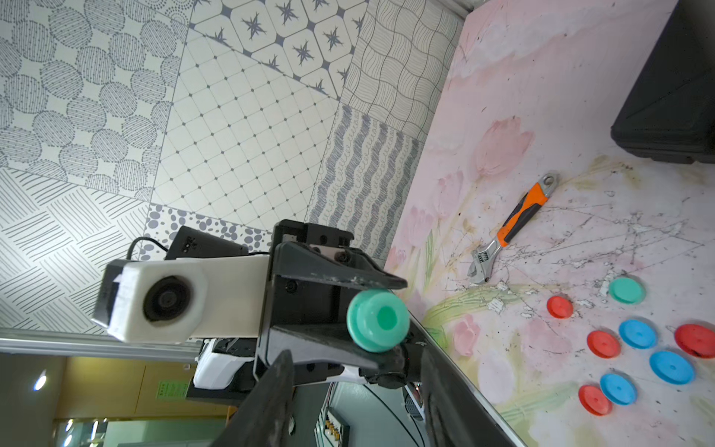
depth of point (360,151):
68.4 centimeters.
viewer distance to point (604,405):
26.9 centimeters.
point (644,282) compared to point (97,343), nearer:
Point (644,282).
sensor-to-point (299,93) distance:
60.1 centimeters.
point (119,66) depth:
48.1 centimeters.
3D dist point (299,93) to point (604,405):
70.1 centimeters.
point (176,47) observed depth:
50.5 centimeters.
